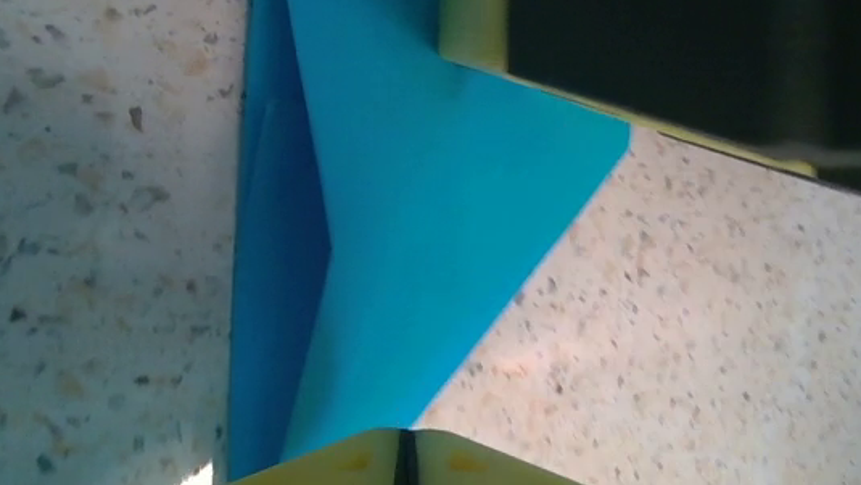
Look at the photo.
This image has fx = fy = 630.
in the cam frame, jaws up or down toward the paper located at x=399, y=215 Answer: up
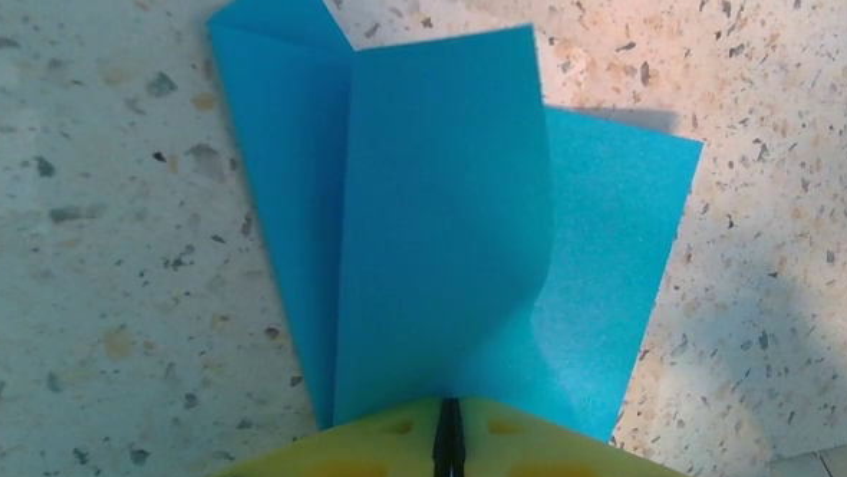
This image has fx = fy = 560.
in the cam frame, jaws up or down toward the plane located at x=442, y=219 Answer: up
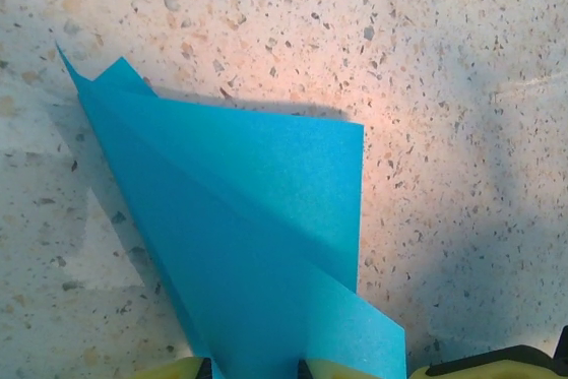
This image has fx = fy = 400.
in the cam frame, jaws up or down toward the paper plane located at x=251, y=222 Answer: up
